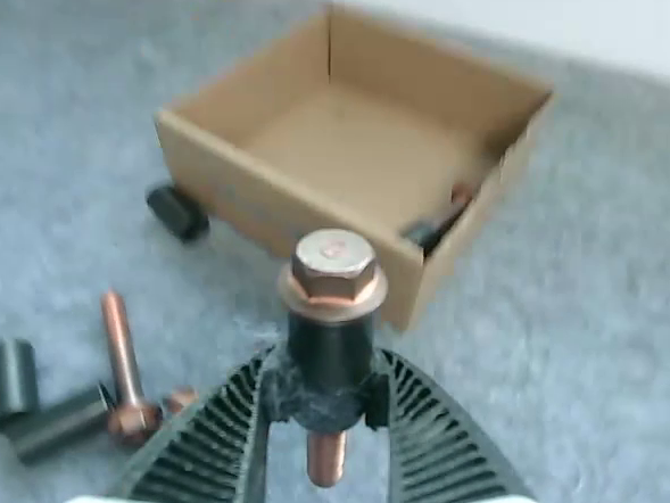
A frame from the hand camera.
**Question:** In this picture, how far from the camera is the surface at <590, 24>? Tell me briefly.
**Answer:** 14.7 in or so.

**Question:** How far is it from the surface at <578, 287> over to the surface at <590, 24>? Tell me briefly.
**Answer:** Roughly 9.1 in in a straight line.

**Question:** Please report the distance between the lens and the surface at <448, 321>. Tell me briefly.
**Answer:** 9.5 in, roughly.

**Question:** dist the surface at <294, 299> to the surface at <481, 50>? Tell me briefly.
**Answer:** 14.7 in

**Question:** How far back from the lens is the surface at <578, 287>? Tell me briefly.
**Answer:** Estimated at 9.9 in.

